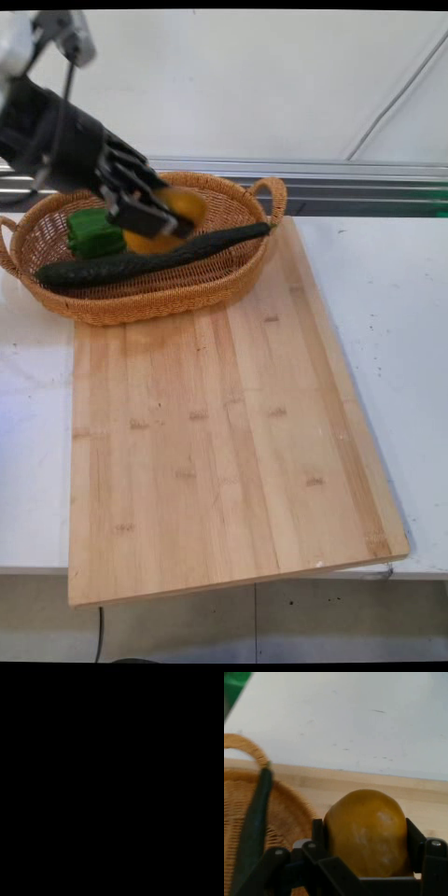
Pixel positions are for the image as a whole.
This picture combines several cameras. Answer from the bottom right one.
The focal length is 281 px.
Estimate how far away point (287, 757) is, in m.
0.54
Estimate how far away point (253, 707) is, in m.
0.61
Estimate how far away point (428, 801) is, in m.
0.47
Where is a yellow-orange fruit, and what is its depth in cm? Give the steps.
Location: (367, 833)
Endpoints: (328, 835), (406, 831)
Span in pixels = √((406 - 328)² + (835 - 831)²) = 78 px
Actual span ≈ 4.4 cm
Distance from the camera = focal length · actual span / span in pixels = 281 · 4.4 / 78 = 15.9 cm
